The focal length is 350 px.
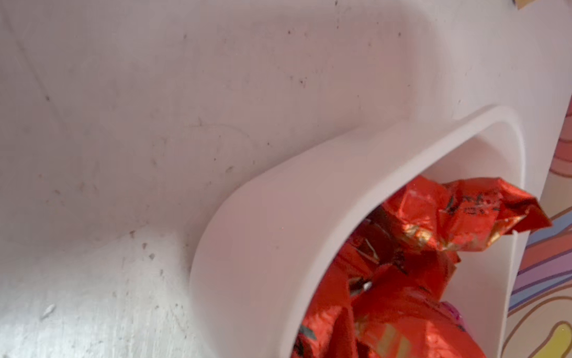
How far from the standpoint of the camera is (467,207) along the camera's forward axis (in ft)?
0.512

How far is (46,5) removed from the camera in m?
0.096

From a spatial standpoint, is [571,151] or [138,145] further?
[571,151]

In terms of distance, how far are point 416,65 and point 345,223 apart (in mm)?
152

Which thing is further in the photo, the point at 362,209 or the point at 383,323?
the point at 383,323

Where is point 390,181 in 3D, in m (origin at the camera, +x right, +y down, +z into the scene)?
(0.031, 0.001, 0.107)

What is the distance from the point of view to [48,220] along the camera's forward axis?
102 mm

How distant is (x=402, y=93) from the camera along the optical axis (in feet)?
0.697

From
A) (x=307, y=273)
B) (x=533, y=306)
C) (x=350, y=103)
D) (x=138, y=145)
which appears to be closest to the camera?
(x=307, y=273)

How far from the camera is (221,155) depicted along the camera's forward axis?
139 millimetres

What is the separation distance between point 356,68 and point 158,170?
0.362 feet

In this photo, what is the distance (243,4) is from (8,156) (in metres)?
0.091

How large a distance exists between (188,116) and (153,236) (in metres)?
0.043

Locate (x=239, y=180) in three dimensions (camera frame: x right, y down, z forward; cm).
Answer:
(-1.9, 0.1, 14.7)

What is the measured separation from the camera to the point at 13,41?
0.092m

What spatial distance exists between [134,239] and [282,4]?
103 mm

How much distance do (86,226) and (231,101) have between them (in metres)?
0.067

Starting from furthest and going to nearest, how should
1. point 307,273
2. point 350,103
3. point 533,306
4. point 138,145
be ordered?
point 533,306 → point 350,103 → point 138,145 → point 307,273

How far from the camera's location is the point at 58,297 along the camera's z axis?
4.20 inches

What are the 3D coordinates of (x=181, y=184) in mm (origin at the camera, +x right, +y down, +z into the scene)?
(-39, 2, 129)

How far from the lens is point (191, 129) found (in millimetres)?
129

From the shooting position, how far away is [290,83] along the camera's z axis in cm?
15.6
